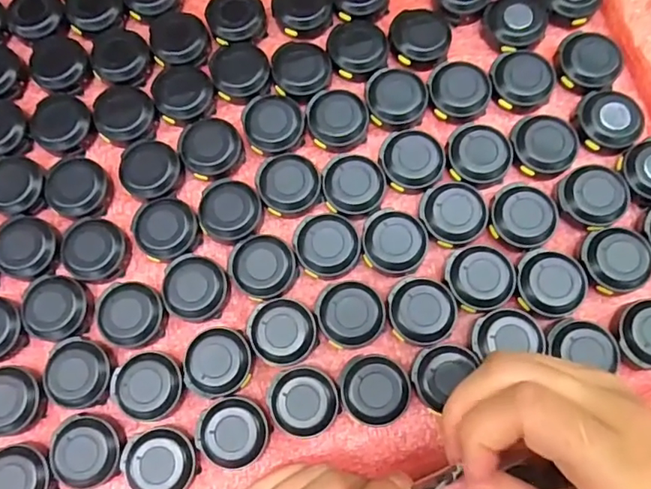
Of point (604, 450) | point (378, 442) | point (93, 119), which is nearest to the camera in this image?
point (604, 450)

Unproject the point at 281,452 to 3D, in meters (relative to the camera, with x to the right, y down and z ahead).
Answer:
(-0.019, 0.091, 0.232)

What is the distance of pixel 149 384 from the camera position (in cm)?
22.6

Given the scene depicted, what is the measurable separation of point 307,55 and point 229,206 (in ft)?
0.275

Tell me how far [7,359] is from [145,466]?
8.3cm

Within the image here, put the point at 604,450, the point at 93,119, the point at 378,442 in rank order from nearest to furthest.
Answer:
the point at 604,450 < the point at 378,442 < the point at 93,119

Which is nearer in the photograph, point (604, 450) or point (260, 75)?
point (604, 450)

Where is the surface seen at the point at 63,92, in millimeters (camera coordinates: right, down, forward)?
(-133, -77, 268)

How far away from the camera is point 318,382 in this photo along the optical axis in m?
0.225

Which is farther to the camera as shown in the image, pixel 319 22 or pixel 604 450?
pixel 319 22

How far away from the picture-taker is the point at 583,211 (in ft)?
0.784

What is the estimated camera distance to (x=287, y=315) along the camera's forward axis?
23.2cm

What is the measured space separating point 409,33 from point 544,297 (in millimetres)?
140

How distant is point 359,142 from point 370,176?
23 millimetres

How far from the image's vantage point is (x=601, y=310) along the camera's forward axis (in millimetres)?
238

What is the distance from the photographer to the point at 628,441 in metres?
0.157

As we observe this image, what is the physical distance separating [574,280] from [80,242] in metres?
0.221

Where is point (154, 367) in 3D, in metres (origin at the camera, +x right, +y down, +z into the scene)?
(-0.073, 0.053, 0.228)

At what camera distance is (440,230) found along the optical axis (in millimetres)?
240

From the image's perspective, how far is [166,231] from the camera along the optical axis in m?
0.242

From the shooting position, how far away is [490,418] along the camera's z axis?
0.549 ft

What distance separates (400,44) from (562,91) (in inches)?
3.26
